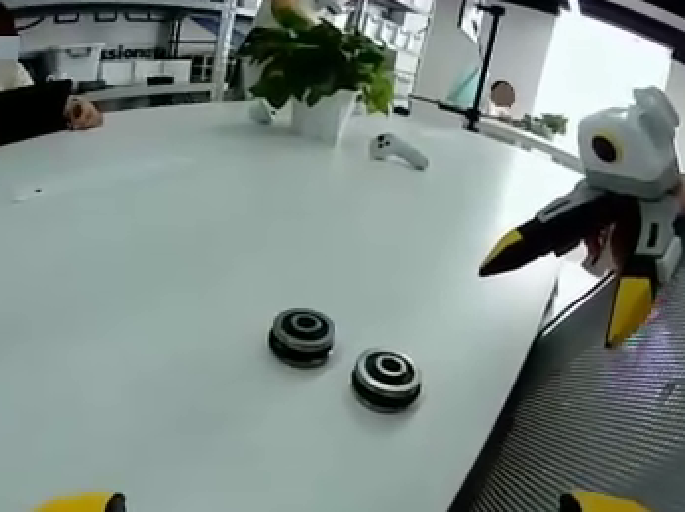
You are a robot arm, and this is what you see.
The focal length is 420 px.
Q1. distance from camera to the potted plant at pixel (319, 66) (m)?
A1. Roughly 0.78 m

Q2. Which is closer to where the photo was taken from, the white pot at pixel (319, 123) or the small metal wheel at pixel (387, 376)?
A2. The small metal wheel

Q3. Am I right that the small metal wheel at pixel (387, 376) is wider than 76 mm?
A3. No

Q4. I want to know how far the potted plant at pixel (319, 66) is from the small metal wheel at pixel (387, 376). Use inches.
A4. Roughly 31 in

